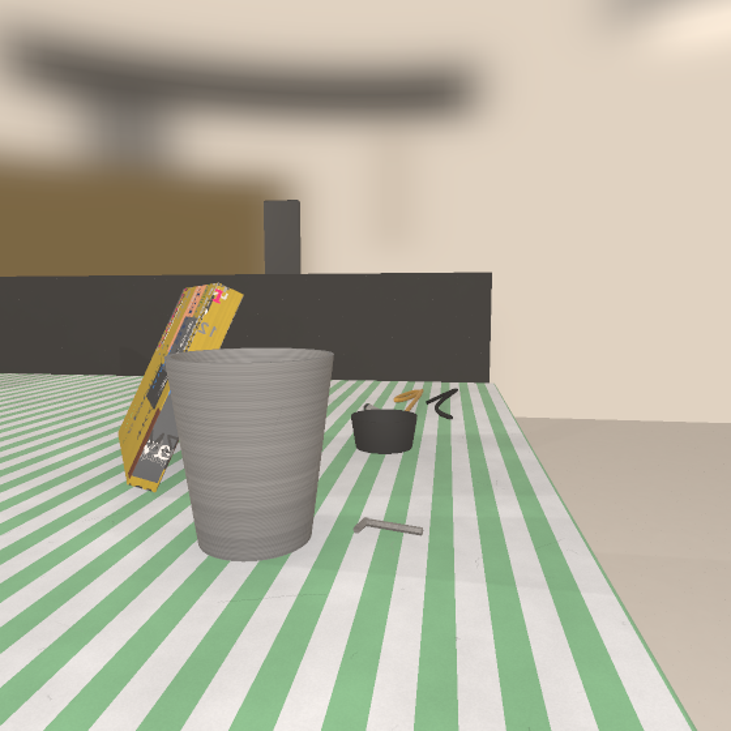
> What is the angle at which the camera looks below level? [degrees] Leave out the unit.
6
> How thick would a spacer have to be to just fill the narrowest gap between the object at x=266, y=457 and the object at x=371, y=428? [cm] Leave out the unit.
14
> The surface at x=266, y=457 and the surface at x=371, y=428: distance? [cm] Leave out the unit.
21
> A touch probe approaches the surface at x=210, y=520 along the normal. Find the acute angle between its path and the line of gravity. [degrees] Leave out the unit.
82
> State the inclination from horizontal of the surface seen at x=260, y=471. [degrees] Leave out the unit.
83
